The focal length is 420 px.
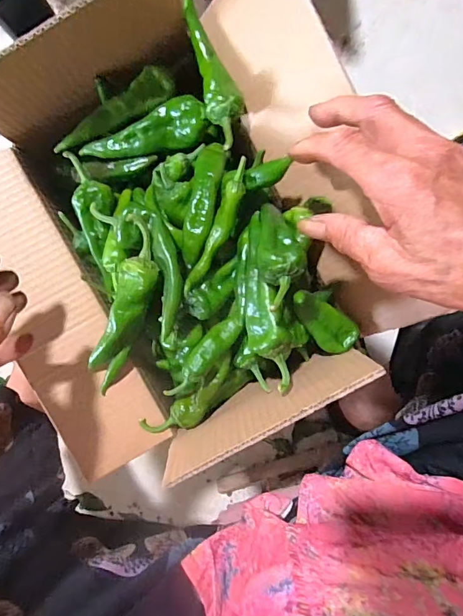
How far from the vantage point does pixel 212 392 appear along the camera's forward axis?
35.7 cm

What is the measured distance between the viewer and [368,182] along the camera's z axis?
229mm

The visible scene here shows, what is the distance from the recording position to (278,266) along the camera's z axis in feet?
0.939

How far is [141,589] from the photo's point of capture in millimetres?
346

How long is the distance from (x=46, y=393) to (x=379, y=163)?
0.304 m

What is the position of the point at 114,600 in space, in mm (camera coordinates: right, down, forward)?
(-96, 239, 329)

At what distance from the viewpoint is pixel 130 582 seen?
0.342 m

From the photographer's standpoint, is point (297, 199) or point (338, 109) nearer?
point (338, 109)

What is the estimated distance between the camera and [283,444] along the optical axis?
68.7 centimetres

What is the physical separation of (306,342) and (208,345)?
0.261 ft

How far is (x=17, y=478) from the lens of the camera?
0.403 metres

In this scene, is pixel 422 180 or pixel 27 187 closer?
pixel 422 180

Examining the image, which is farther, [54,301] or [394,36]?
[394,36]

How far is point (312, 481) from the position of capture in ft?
1.377

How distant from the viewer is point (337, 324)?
1.110ft

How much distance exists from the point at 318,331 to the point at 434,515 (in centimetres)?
19.6

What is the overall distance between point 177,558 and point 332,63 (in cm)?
42.5

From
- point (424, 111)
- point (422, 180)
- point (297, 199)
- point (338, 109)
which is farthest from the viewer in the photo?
point (424, 111)

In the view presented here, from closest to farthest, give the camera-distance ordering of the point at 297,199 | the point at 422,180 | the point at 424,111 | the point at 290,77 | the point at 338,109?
the point at 422,180 → the point at 338,109 → the point at 290,77 → the point at 297,199 → the point at 424,111

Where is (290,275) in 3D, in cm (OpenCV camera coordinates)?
(3.9, -2.1, 28.9)

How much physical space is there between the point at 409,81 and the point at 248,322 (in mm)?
548

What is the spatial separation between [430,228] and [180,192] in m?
0.187

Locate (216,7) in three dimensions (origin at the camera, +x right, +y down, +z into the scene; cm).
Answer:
(-1.2, -22.8, 32.8)
